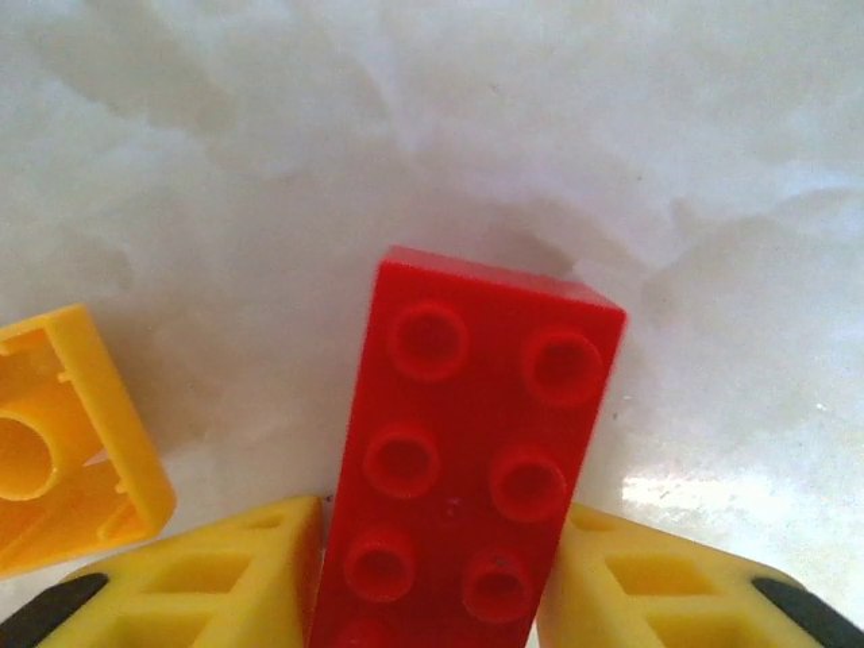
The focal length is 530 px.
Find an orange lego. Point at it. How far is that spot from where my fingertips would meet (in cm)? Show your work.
Where the fingertips would meet: pixel (427, 522), depth ≈ 9.4 cm
Orange lego: pixel (70, 505), depth ≈ 7.4 cm
Ahead = object depth - fingertip depth = 7.4 - 9.4 = -2.0 cm
Right of the fingertips ≈ -5.0 cm
Down from the fingertips ≈ -0.9 cm
Straight-line distance = √(ahead² + right² + down²) = √((-2.0)² + (-5.0)² + (-0.9)²) = 5.5 cm
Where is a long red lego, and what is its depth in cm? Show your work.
Pixel: (488, 361)
Edge pixels: (346, 445), (571, 490)
Span in the image = √((571 - 346)² + (490 - 445)²) = 229 px
Actual span ≈ 3.0 cm
Depth = focal length × actual span / span in the image = 530 × 3.0 / 229 = 6.9 cm
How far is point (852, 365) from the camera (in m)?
0.09
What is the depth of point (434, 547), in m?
0.07
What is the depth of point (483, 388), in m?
0.07
